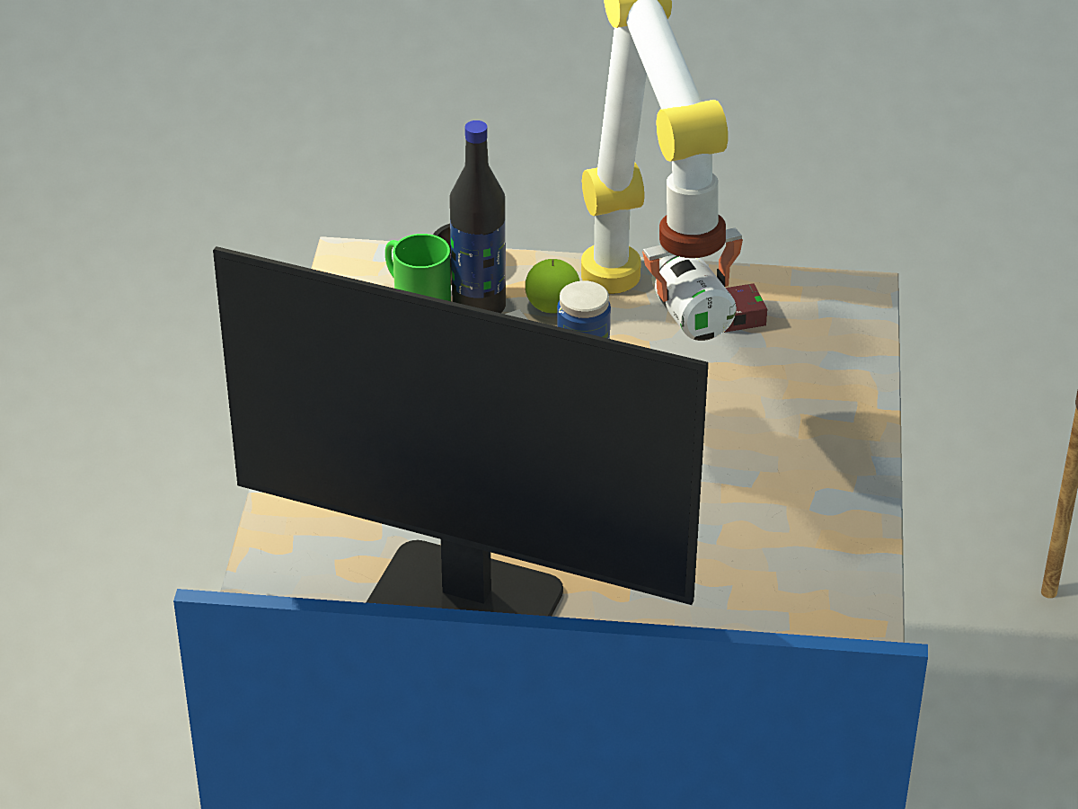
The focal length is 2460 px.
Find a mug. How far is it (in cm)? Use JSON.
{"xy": [420, 265], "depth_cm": 348.1}
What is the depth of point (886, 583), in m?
3.064
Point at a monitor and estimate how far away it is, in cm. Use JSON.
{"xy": [464, 436], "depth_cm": 283.9}
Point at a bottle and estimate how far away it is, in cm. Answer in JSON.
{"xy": [478, 228], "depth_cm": 335.7}
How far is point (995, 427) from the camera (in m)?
4.617
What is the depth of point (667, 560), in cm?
284.7
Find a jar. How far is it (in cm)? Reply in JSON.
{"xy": [696, 297], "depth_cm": 311.8}
